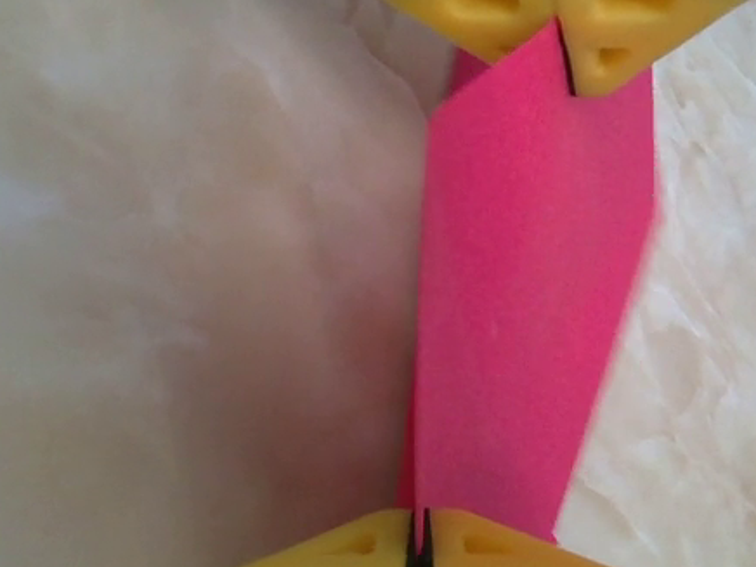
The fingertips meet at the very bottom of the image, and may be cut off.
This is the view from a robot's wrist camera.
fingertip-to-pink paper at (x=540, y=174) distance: 0.056 m
